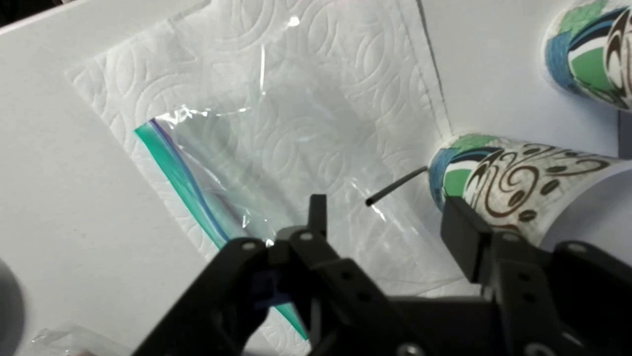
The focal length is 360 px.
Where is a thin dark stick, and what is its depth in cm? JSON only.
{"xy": [396, 186], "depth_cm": 24.9}
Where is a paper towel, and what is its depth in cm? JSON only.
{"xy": [129, 81], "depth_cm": 19.5}
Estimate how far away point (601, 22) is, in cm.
19.2
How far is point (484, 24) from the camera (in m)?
0.22
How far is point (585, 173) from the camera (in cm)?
14.4
